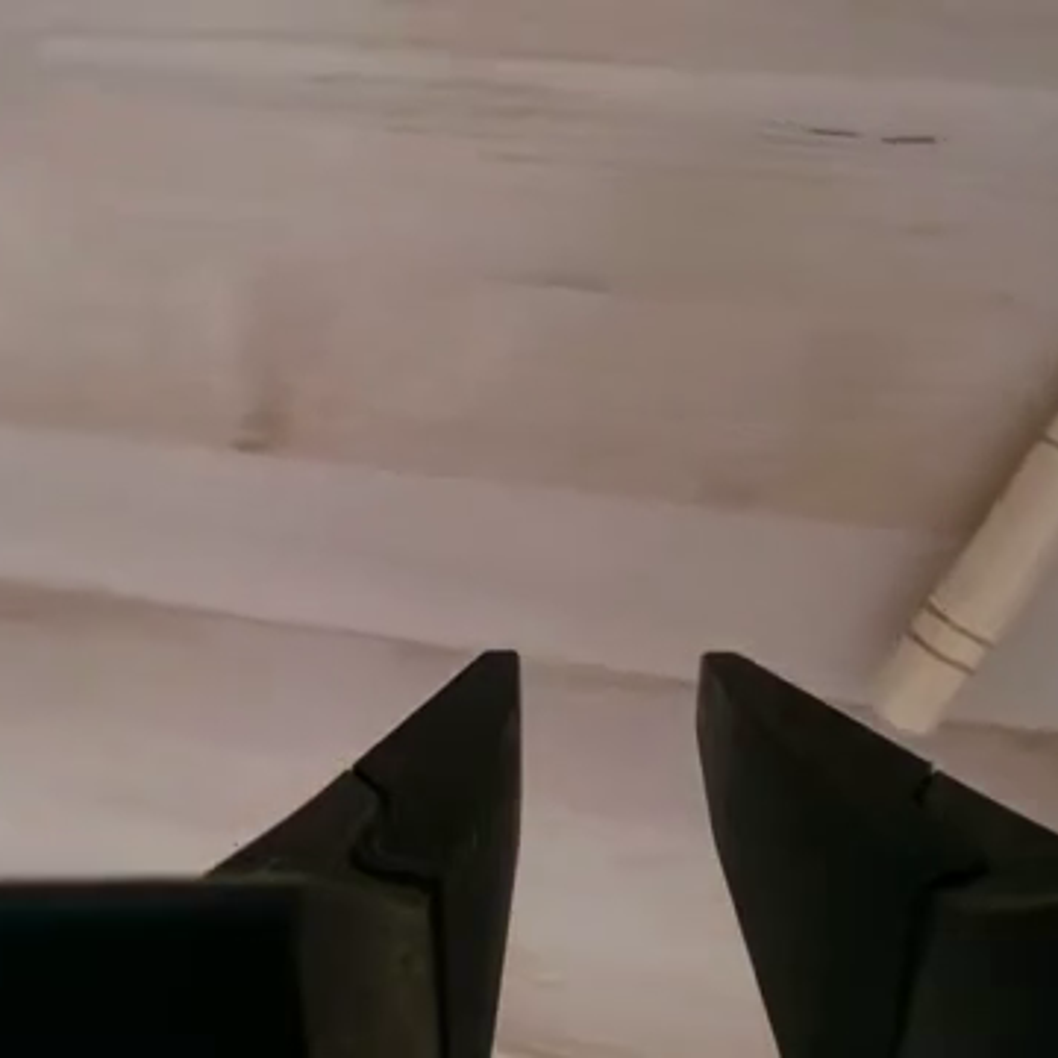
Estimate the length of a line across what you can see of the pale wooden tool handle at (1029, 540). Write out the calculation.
Physical size ≈ 1.6 cm
Endpoints: (990, 512), (1055, 558)
Size in pixels = √((1055 - 990)² + (558 - 512)²) = 80 px
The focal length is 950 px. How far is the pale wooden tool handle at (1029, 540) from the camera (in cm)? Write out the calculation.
Depth = focal length × physical size / size in pixels = 950 × 1.6 / 80 = 19.0 cm
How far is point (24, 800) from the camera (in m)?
0.297
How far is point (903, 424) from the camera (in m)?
0.212
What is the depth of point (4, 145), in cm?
23.0
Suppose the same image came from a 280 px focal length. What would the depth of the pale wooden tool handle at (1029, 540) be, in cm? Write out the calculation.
Depth = focal length × physical size / size in pixels = 280 × 1.6 / 80 = 5.6 cm
